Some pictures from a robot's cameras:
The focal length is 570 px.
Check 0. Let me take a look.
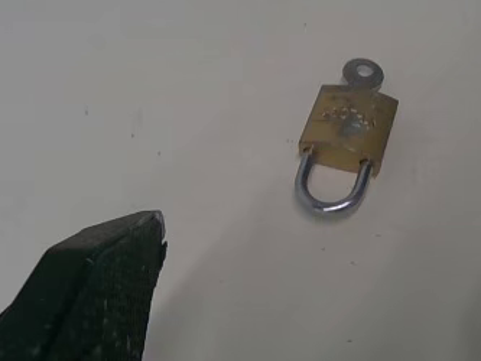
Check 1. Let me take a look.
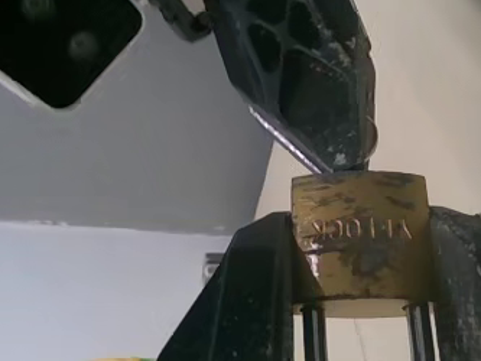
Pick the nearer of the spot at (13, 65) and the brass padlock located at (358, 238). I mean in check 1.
The brass padlock located at (358, 238) is closer to the camera.

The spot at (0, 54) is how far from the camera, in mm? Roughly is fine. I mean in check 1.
151 mm from the camera.

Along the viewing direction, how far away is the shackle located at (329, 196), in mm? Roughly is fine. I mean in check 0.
It's 150 mm away.

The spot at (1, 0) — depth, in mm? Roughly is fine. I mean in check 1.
Maybe 150 mm.

